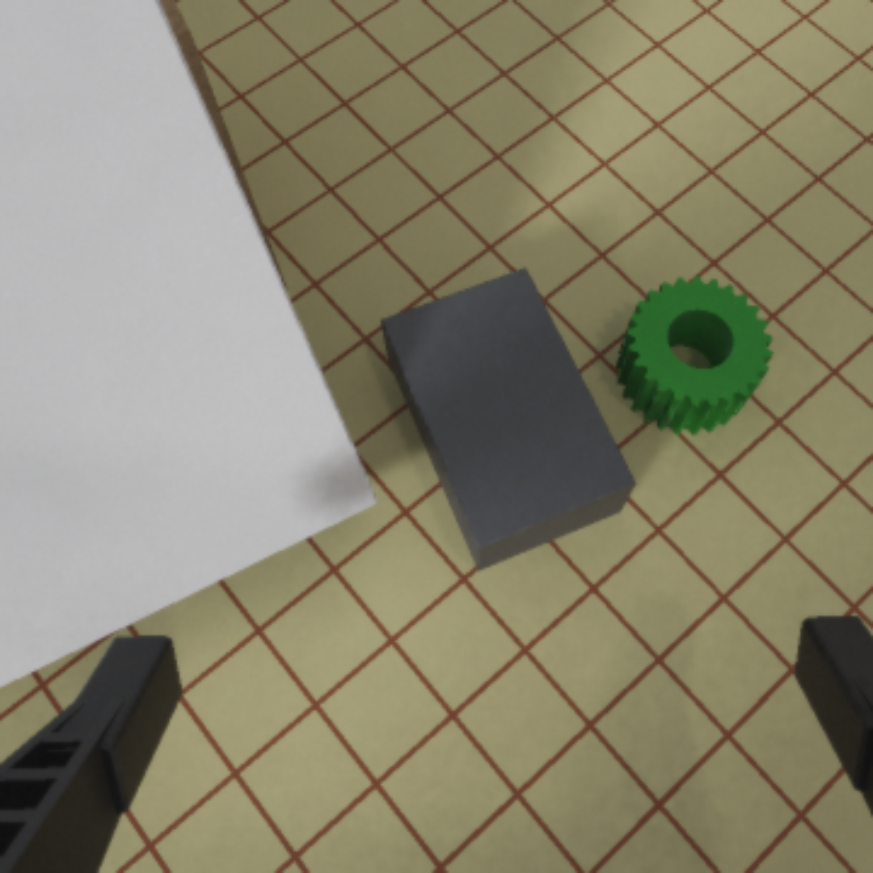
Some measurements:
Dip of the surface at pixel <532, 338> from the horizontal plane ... 0 degrees
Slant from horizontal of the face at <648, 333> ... 1 degree
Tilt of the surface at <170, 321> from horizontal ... 62 degrees
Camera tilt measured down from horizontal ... 69 degrees
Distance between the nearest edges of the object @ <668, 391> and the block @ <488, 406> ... 1.2 centimeters
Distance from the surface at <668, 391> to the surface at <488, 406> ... 3.7 centimeters
